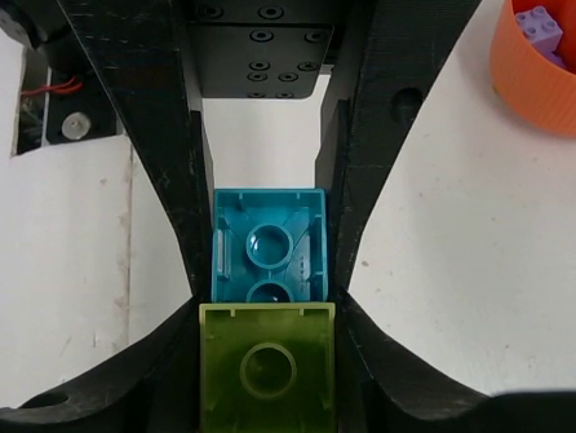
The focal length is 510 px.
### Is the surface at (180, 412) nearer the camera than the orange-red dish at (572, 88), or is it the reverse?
surface at (180, 412)

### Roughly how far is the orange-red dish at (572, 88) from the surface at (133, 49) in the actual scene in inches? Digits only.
14.3

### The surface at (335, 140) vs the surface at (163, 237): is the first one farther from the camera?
no

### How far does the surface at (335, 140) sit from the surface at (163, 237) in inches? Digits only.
13.9

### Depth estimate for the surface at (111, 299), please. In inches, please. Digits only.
17.6

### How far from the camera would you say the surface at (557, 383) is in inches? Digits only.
14.7

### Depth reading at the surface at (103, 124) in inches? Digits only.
20.0

